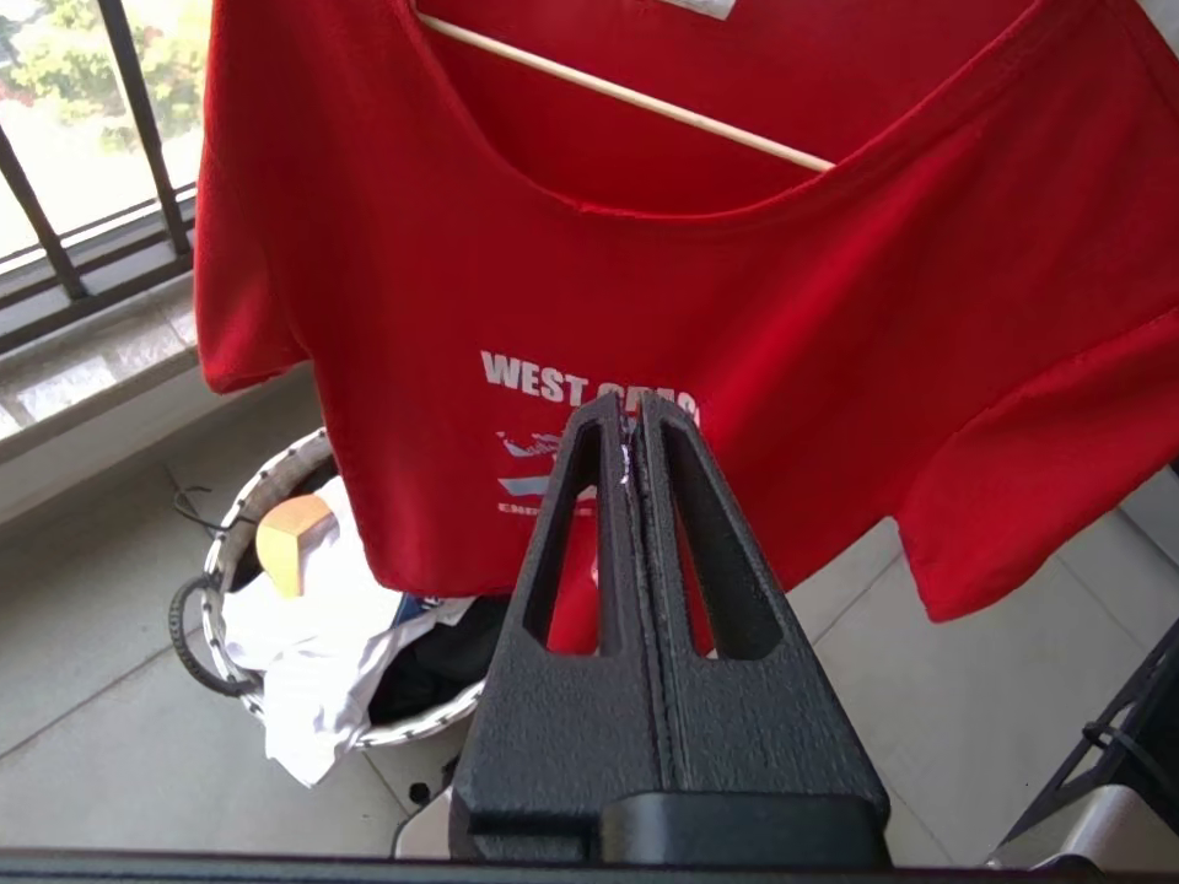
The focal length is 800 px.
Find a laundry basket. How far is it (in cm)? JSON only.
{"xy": [302, 468], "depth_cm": 94.7}
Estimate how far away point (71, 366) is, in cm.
97.8
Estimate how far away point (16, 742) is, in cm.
105.5
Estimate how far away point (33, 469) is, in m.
1.016
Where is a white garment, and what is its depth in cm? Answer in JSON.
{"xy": [318, 640], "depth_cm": 85.1}
